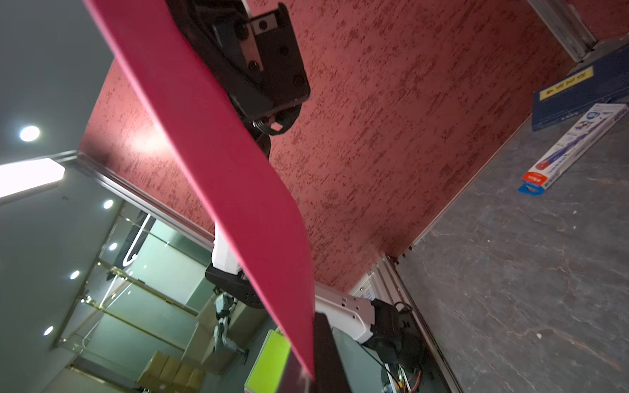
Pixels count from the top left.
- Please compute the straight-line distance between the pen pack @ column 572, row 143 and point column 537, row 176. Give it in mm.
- I get 78 mm.
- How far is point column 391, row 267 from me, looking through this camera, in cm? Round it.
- 74 cm from the camera.
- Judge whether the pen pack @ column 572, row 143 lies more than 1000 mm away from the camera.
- No
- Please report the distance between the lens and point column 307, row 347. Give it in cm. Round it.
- Close to 7 cm.
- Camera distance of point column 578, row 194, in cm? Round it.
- I'd say 43 cm.
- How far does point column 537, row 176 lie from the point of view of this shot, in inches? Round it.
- 19 in, roughly.
